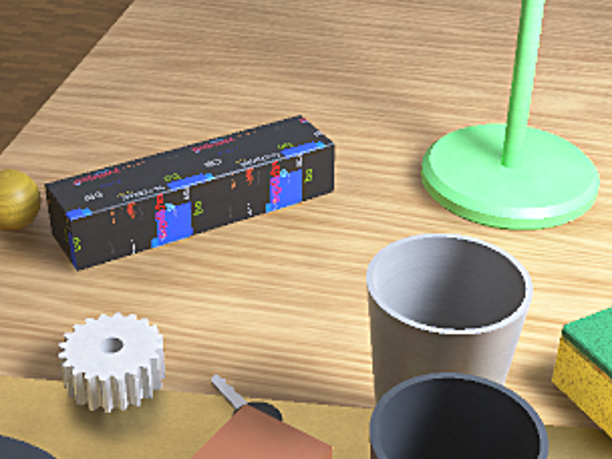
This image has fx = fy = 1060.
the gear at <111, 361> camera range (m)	0.554
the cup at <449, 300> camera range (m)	0.521
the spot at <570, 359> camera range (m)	0.556
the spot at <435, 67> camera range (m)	0.899
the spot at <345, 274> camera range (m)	0.658
